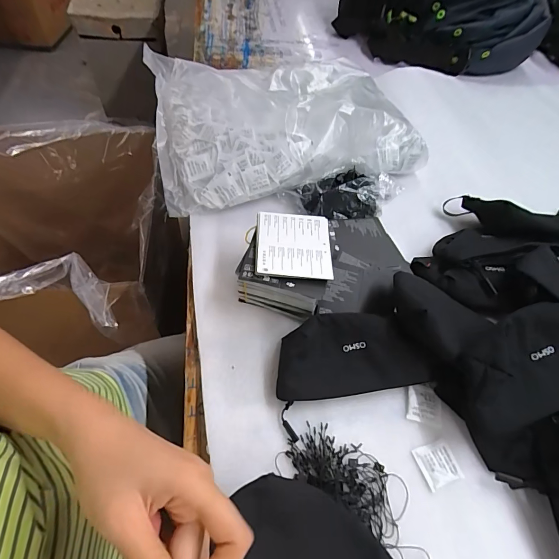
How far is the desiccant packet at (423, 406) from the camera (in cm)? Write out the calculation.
Edge pixels: (424, 384), (424, 424)
Physical size ≈ 4.6 cm
Size in pixels = 424 − 384 = 40 px
Focal length ≈ 350 px
Depth = focal length × physical size / size in pixels = 350 × 4.6 / 40 = 40.2 cm
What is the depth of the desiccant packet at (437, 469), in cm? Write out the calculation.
Edge pixels: (425, 444), (446, 485)
Physical size ≈ 4.7 cm
Size in pixels = √((446 − 425)² + (485 − 444)²) = 46 px
Depth = focal length × physical size / size in pixels = 350 × 4.7 / 46 = 35.8 cm
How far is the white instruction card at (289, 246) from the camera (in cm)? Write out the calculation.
Edge pixels: (255, 248), (330, 248)
Physical size ≈ 9.4 cm
Size in pixels = 330 − 255 = 75 px
Depth = focal length × physical size / size in pixels = 350 × 9.4 / 75 = 43.9 cm
